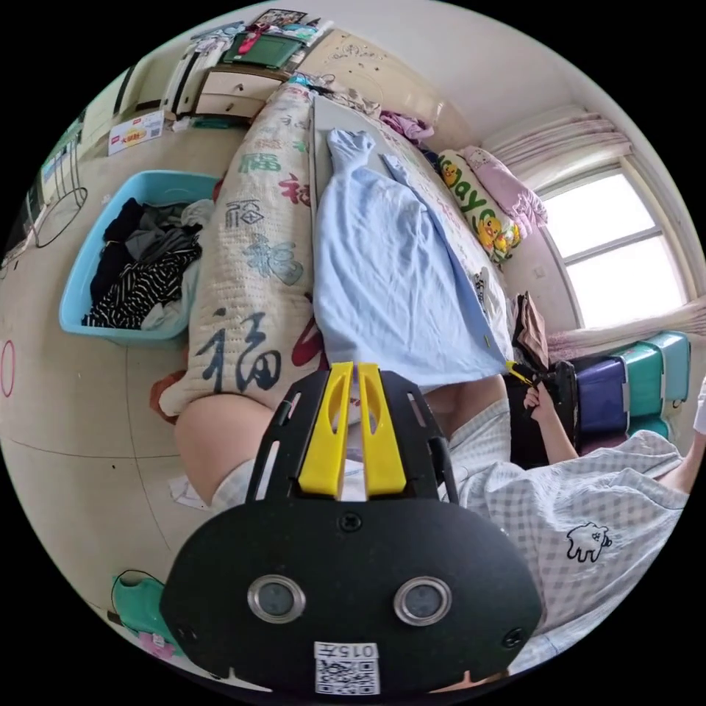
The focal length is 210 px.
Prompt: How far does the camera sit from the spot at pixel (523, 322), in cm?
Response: About 104.3 cm.

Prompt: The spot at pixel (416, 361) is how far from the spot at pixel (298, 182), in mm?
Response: About 506 mm.

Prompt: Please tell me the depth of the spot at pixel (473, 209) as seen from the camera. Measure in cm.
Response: About 124.4 cm.

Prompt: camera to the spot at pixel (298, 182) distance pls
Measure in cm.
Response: About 37.1 cm.

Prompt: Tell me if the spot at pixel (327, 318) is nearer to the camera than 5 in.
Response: No.

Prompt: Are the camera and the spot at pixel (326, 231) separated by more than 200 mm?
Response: Yes.

